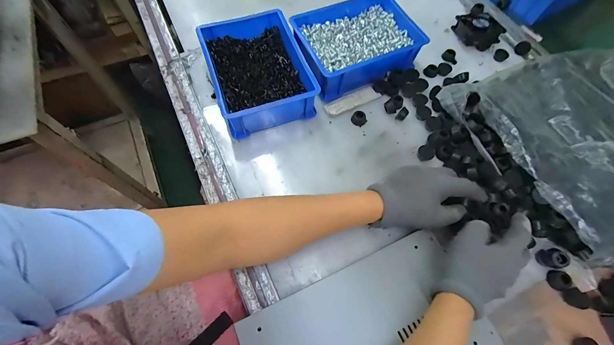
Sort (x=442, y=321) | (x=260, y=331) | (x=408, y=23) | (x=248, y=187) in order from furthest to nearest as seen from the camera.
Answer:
(x=408, y=23)
(x=248, y=187)
(x=260, y=331)
(x=442, y=321)

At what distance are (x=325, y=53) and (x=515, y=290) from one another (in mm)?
433

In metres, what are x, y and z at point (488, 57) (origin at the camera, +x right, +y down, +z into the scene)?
(0.344, -0.219, 0.518)

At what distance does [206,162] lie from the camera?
1.356 ft

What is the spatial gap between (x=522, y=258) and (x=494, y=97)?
0.238 m

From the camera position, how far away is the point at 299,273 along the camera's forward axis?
1.163 ft

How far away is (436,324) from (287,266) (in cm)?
18.0

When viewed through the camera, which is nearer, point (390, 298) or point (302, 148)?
point (390, 298)

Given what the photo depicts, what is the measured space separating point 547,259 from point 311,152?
0.343 m

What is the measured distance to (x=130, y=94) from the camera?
1211 millimetres

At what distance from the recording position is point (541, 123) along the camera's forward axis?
1.341 feet

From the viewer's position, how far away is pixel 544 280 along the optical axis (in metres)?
0.355

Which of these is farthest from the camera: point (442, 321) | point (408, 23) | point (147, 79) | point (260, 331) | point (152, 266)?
point (147, 79)

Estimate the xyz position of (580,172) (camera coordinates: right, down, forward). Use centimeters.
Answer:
(35.0, 0.0, 35.1)

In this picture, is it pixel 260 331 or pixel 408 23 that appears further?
pixel 408 23

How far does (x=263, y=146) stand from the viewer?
1.425ft

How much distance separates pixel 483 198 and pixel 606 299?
0.178 meters

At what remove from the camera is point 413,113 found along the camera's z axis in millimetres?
461

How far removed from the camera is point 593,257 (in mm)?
331

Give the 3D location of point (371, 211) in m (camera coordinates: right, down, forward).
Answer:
(0.078, 0.047, 0.333)

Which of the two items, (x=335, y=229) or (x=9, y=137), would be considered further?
(x=9, y=137)

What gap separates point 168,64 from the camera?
49.0cm

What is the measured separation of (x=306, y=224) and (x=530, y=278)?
1.001 feet
